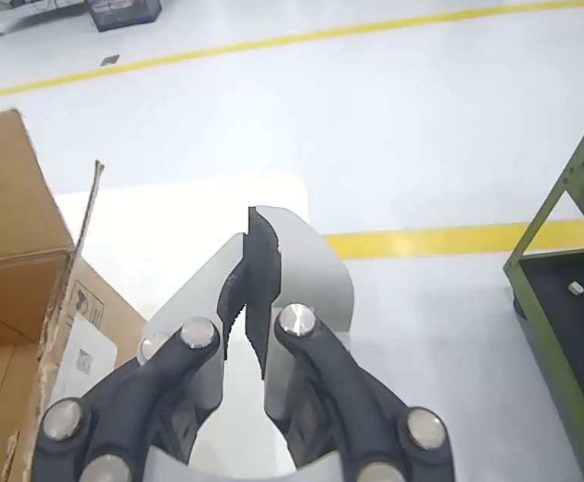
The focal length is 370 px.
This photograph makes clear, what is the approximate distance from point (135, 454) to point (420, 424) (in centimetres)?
5.3

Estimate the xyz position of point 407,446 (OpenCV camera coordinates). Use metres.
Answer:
(0.021, 0.038, 0.069)

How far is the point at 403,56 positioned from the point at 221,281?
2.085 meters

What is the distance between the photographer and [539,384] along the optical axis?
0.930 meters

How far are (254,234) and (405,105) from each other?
1.698 m

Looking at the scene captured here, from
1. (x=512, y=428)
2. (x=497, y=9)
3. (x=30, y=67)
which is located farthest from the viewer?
(x=30, y=67)

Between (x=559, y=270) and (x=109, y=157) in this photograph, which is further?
(x=109, y=157)

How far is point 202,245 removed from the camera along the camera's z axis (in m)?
0.492

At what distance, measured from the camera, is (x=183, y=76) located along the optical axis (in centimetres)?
205.1

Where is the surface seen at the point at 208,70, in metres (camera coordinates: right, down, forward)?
(-0.497, -0.966, 2.042)

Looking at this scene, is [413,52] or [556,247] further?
[413,52]

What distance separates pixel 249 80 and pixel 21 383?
1.838 meters

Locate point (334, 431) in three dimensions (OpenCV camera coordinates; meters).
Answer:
(0.008, 0.037, 0.072)

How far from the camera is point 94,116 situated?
1921 mm

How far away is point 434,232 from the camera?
4.013 ft

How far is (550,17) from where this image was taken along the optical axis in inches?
77.45

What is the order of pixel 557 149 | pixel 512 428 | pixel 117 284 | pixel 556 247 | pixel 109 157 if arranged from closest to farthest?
pixel 117 284 < pixel 512 428 < pixel 556 247 < pixel 557 149 < pixel 109 157

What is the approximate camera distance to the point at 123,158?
1.663 meters

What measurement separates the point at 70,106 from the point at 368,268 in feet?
6.465

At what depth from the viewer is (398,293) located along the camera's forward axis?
1108 mm

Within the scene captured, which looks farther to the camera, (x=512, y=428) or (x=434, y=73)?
(x=434, y=73)

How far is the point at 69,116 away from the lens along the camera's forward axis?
1.954 metres

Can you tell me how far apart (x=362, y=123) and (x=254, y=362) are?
1.396 metres
